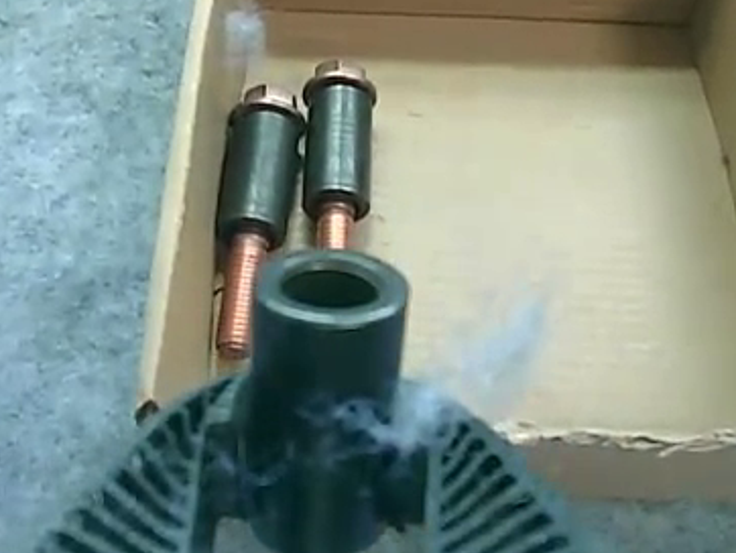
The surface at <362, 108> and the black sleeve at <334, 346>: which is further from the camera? the surface at <362, 108>
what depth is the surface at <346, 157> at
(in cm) approx. 23.7 centimeters
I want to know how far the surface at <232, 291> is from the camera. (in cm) approx. 22.2 centimeters
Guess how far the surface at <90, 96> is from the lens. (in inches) approx. 10.4 inches
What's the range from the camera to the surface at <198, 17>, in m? approx. 0.211 meters
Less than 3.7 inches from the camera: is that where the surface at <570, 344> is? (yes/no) no
